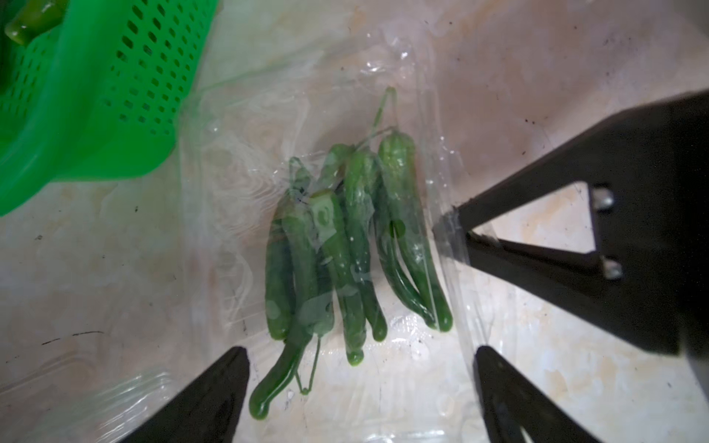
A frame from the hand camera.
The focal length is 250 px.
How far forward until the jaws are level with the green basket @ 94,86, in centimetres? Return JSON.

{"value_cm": 6.1}

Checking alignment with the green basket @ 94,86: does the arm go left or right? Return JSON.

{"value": "left"}

